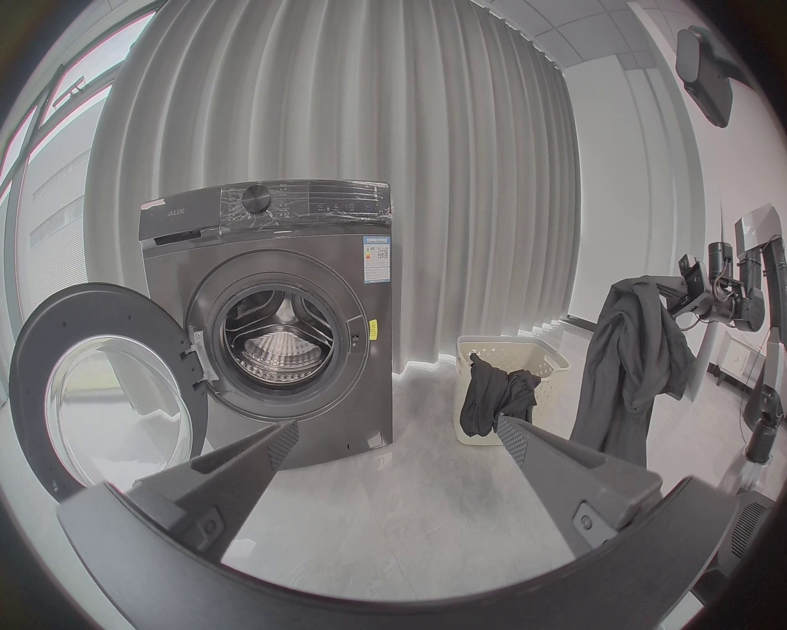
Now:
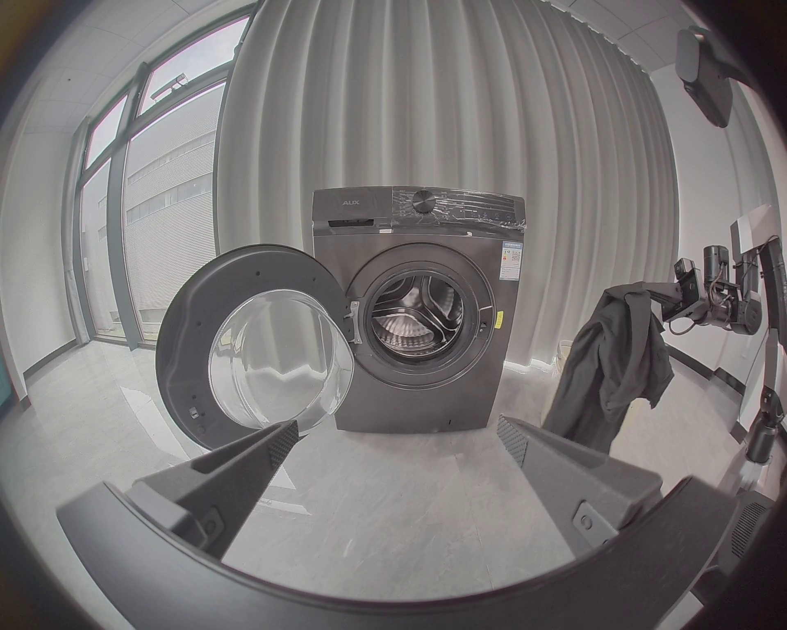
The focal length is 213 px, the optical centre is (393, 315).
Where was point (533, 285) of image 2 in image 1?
[428, 279]
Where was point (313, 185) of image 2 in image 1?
[173, 193]
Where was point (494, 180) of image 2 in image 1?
[377, 172]
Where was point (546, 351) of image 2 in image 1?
[452, 344]
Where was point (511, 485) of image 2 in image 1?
[429, 503]
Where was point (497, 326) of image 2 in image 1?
[372, 337]
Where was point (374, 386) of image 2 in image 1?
[249, 424]
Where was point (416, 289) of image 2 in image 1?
[288, 302]
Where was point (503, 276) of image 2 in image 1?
[369, 278]
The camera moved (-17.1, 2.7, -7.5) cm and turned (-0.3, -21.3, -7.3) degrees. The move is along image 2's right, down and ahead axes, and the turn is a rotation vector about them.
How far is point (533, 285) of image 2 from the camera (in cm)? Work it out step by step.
In image 1: (428, 279)
Lens distortion: too large to triangulate
Estimated depth: about 102.5 cm
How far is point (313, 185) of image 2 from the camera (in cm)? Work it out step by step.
In image 1: (173, 193)
Lens distortion: too large to triangulate
Estimated depth: about 81.7 cm
